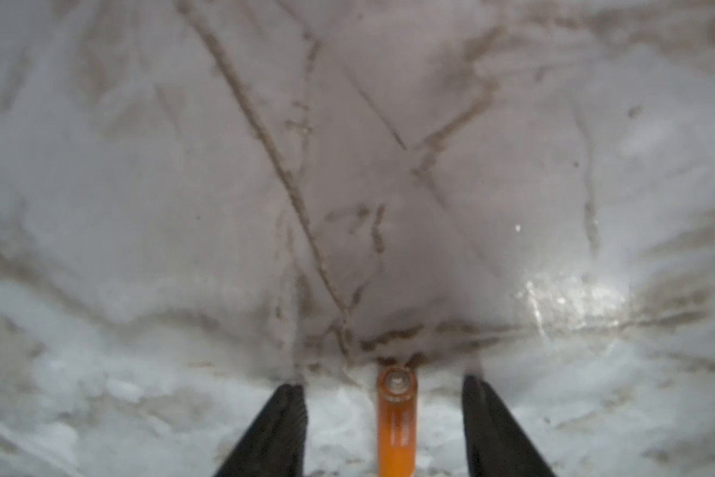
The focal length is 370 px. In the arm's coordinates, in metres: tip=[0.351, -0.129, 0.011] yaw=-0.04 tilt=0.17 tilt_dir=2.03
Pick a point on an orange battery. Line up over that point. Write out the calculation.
Orange battery: pixel (397, 381)
Spot straight below the gripper: (386, 402)
Error right in the image ≈ 0.004 m
Error up in the image ≈ 0.009 m
Image right, in the arm's axes = (cos(yaw), sin(yaw)) = (cos(-0.04), sin(-0.04)) = (0.999, -0.040)
Image up, in the arm's axes = (-sin(yaw), cos(yaw)) = (0.040, 0.999)
Move = error right · image right + error up · image up = 0.004 · (0.999, -0.040) + 0.009 · (0.040, 0.999) = (0.004, 0.009) m
Goal = tip + move = (0.351, -0.129) + (0.004, 0.009) = (0.355, -0.120) m
Length of the move = √(0.004² + 0.009²) = 0.010 m
Lined up to begin with (within 0.02 m)? 0.010 < 0.02, so yes
